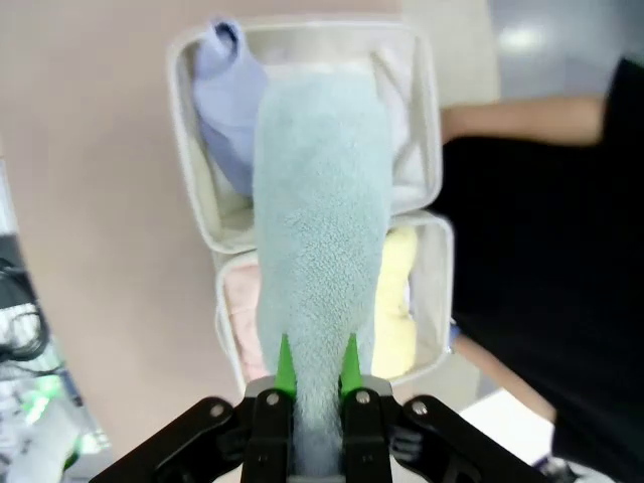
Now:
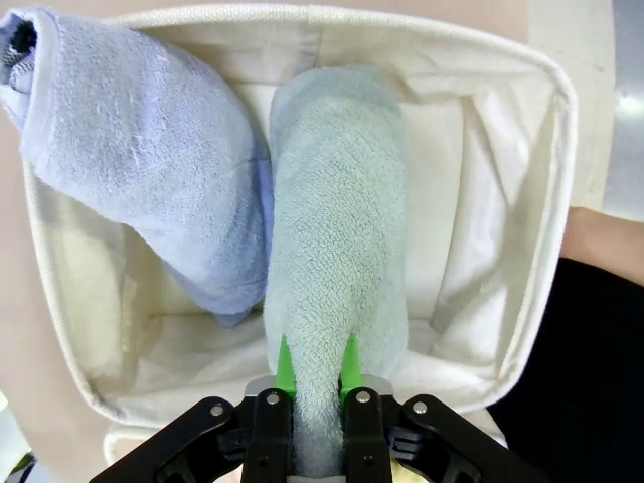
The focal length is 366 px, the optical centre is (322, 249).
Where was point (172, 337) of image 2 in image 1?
[231, 222]
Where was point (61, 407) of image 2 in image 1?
[126, 342]
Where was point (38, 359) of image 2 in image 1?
[104, 301]
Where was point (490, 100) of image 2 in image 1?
[387, 51]
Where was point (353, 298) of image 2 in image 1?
moved
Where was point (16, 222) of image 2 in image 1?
[84, 185]
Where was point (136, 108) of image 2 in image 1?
[248, 65]
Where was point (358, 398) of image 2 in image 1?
on the gripper
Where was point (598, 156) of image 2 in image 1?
[491, 88]
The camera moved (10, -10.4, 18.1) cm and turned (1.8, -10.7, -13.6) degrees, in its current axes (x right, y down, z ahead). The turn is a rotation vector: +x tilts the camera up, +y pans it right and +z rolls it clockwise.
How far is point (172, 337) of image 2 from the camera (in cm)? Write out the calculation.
Same point in image 1: (231, 222)
Lens distortion: too large to triangulate
Estimated depth ~ 26.9 cm
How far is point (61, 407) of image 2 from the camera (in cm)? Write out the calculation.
Same point in image 1: (126, 342)
Lens distortion: too large to triangulate
Estimated depth ~ 34.3 cm
